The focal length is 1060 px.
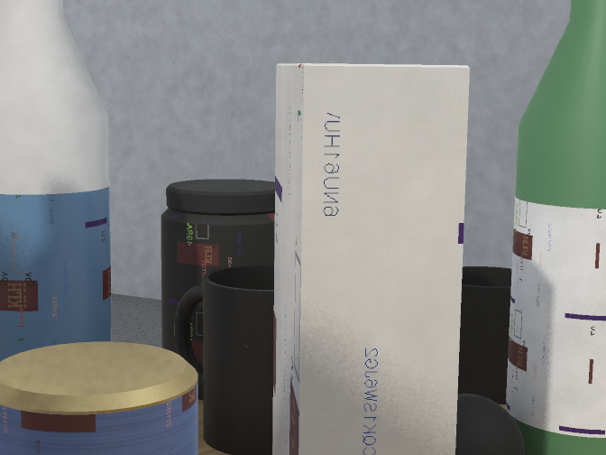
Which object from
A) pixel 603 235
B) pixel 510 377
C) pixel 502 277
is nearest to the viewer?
pixel 603 235

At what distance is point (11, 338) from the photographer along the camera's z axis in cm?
52.7

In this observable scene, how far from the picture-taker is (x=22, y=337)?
52.7 centimetres

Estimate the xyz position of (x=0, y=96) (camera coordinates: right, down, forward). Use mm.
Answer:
(-148, -64, 515)

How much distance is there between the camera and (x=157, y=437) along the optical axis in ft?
1.129

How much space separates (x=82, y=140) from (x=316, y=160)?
0.189m

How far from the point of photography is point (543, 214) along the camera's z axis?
0.506 metres

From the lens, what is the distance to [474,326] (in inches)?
26.69

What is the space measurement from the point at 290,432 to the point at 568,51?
0.739 feet

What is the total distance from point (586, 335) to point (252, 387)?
18.2cm

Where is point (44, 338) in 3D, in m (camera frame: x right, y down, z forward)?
(-0.129, 0.055, 0.529)

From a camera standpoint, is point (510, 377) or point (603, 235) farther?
point (510, 377)

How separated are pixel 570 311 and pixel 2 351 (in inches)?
11.01

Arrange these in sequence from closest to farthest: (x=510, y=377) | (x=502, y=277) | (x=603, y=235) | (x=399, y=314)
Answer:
(x=399, y=314) → (x=603, y=235) → (x=510, y=377) → (x=502, y=277)

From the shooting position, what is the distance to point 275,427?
0.539m

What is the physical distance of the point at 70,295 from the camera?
1.747 feet

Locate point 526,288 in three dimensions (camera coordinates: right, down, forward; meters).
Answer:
(0.109, 0.030, 0.520)

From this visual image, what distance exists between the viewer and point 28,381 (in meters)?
0.349

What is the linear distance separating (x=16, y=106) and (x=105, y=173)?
0.059 m

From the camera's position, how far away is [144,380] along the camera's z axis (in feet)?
1.154

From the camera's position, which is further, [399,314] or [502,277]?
[502,277]

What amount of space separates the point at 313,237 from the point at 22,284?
7.96 inches

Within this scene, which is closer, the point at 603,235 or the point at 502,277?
the point at 603,235
